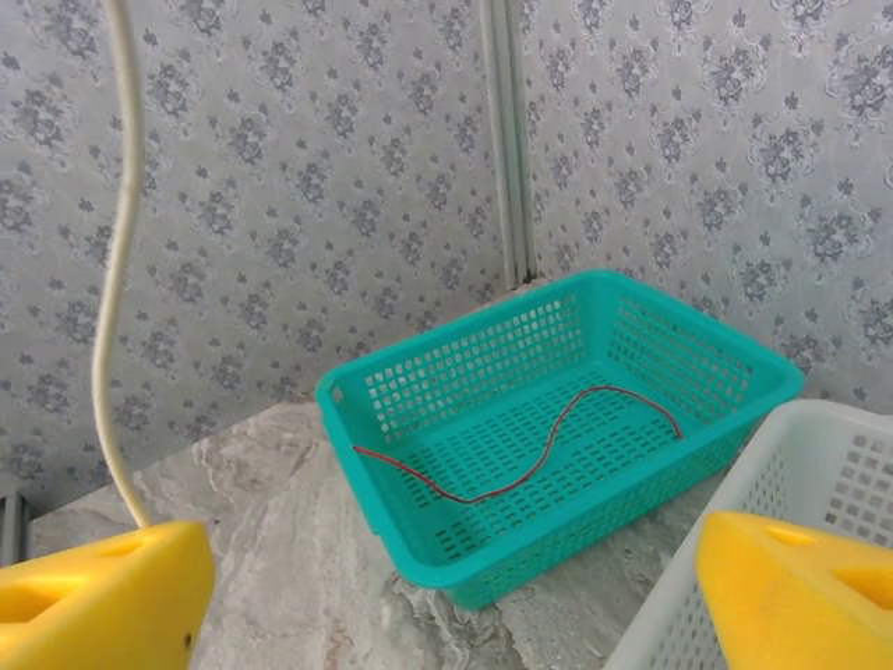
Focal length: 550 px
Which would the camera see as farther away: the teal basket at x=461, y=401 or the white basket at x=814, y=468?

Probably the teal basket.

Wider than 480 millimetres? I mean the teal basket at x=461, y=401.

nope

